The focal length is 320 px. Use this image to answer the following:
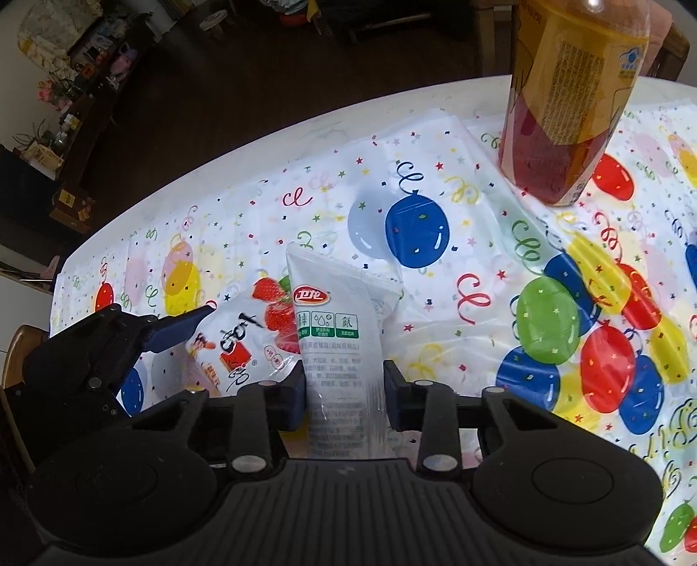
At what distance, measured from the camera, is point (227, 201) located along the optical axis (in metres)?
0.27

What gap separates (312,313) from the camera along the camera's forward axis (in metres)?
0.14

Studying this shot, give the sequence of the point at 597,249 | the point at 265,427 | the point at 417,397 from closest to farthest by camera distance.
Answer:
the point at 265,427
the point at 417,397
the point at 597,249

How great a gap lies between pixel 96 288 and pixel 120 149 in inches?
88.30

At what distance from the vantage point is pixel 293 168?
0.26 metres

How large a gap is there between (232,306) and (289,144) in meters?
0.15

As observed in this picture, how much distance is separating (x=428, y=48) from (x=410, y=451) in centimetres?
168.3

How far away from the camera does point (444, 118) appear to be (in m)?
0.21

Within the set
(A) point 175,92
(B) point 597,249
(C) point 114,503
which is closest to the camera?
(C) point 114,503

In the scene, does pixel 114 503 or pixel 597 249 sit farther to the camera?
pixel 597 249

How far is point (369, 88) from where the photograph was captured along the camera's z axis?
1229 mm

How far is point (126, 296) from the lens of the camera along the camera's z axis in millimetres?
278

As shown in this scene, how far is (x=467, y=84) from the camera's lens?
0.23m

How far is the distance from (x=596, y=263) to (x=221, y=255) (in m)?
0.28

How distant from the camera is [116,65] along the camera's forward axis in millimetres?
2041

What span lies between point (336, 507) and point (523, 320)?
0.552 feet

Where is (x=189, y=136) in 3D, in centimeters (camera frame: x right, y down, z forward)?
(-85.7, -85.4, 151.1)

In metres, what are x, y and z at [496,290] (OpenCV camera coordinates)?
(0.092, 0.000, 0.183)

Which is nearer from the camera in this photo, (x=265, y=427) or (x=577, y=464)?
(x=577, y=464)

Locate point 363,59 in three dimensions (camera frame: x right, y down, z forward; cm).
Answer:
(8.9, -113.4, 130.7)

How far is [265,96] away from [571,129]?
65.40 inches

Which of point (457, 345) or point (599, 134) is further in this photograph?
point (457, 345)

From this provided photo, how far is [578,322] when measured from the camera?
161mm
